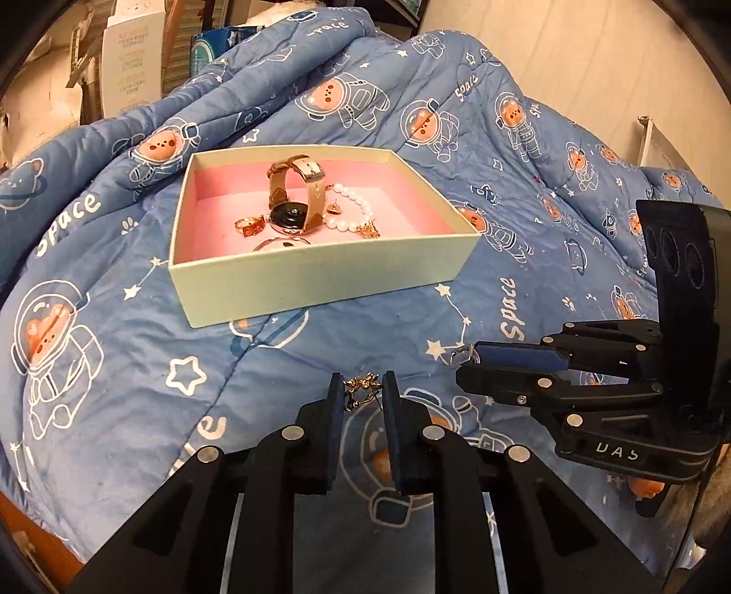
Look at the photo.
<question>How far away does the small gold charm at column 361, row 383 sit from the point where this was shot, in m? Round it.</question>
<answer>0.13 meters</answer>
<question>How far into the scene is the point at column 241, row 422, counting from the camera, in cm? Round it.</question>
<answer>12 centimeters</answer>
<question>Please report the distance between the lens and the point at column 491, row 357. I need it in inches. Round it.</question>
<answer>6 inches</answer>
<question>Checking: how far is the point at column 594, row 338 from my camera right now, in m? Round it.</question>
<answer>0.12 meters</answer>
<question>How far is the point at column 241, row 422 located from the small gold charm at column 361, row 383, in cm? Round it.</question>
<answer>6 centimeters</answer>
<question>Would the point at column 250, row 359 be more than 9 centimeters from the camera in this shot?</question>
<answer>yep</answer>
